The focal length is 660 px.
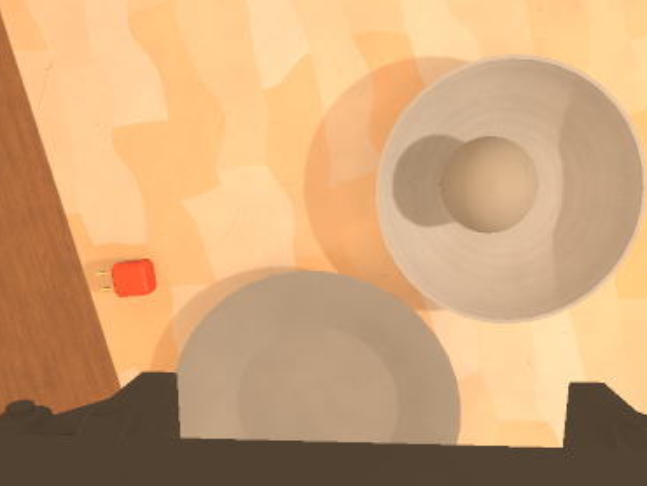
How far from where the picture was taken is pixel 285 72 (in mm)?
495

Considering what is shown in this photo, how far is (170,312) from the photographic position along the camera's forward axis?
53.5 cm

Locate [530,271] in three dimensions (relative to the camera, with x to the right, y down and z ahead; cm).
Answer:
(15.5, 2.2, 48.2)

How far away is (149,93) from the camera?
509mm

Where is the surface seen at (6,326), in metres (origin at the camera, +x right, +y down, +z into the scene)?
(-0.698, 0.184, 1.497)

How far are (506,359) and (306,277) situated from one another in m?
0.170

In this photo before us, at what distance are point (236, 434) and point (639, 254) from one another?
347 mm

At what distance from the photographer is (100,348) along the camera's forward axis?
4.852 feet

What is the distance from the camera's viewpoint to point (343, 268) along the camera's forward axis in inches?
20.18

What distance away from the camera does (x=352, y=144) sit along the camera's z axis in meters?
0.497

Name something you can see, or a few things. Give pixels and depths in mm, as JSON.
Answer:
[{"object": "ball", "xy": [488, 184], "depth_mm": 420}, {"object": "bowl", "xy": [565, 212], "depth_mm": 481}, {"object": "plate", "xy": [317, 366], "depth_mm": 523}, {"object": "plug", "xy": [132, 278], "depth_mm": 511}]

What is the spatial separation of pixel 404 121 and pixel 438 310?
151 millimetres

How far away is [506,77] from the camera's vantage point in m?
0.451

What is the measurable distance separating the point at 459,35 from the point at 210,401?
0.339m

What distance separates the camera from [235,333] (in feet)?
1.703
